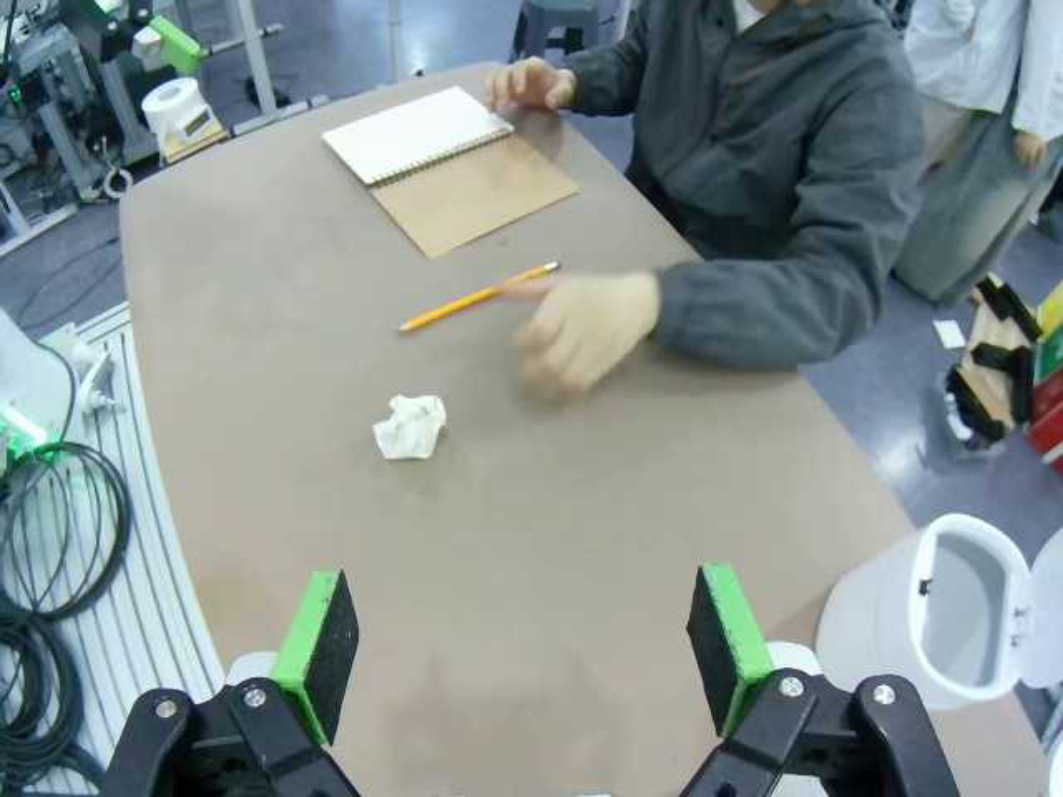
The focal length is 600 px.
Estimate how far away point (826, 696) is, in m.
0.09
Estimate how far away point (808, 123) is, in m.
0.54
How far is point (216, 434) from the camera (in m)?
0.49
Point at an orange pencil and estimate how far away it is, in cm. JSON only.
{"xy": [477, 298], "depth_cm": 58.3}
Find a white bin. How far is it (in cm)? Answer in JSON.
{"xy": [950, 613], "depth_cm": 40.0}
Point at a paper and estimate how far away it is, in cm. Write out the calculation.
Location: (407, 435)
Edges: (374, 427), (440, 427)
Apparent size = 440 - 374 = 66 px
Actual size ~ 5.7 cm
Distance = focal length * actual size / apparent size = 600 * 5.7 / 66 = 51.8 cm
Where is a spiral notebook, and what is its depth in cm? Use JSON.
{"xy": [449, 166], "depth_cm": 68.4}
